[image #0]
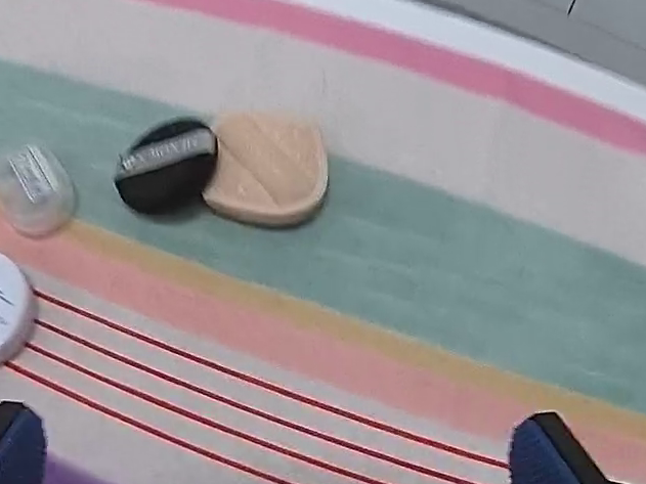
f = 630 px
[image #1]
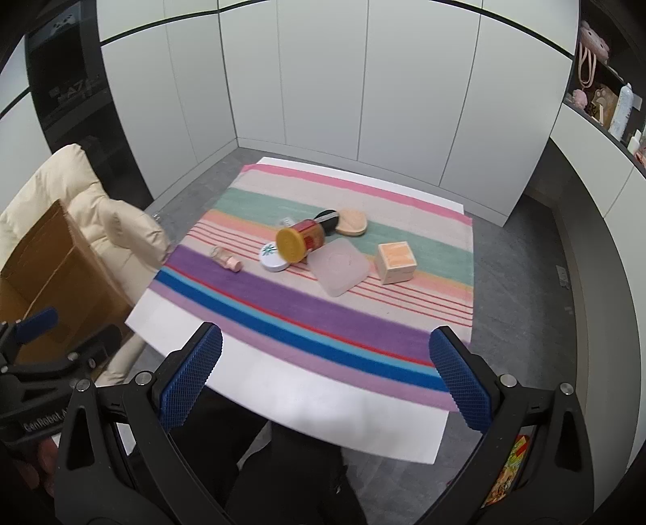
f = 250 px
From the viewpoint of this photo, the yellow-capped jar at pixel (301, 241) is 369 mm away.
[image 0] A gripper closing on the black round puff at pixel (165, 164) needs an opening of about 54 mm.
